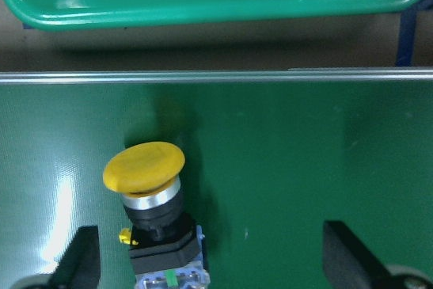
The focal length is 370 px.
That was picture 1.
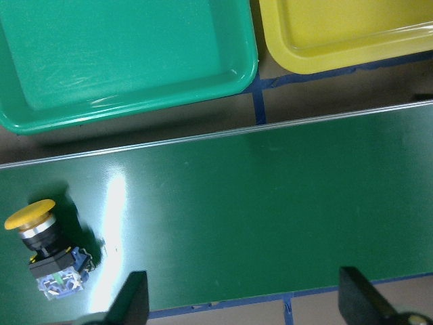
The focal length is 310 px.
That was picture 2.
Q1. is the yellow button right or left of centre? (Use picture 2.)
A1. left

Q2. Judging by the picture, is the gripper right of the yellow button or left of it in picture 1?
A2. right

